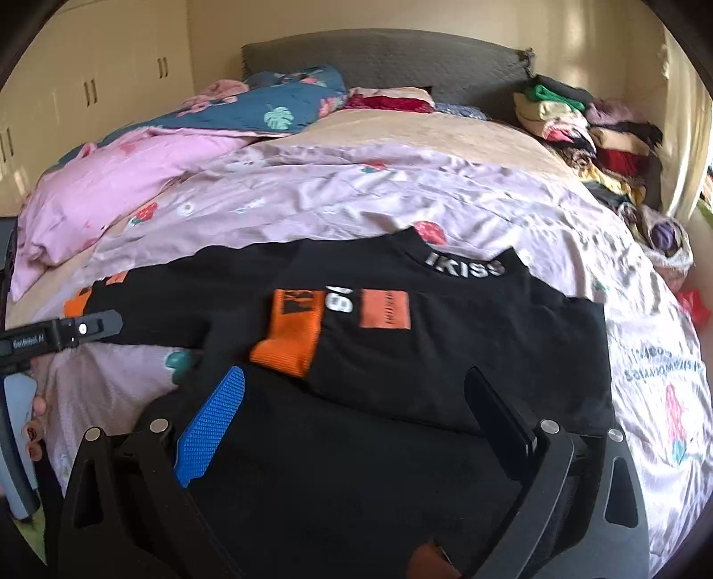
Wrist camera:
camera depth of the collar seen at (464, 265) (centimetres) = 28.7
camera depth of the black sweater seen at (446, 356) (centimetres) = 21.1
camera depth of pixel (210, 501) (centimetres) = 12.6
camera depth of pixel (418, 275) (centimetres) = 28.0
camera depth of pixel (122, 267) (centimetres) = 32.6
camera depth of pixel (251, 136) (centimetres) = 77.6
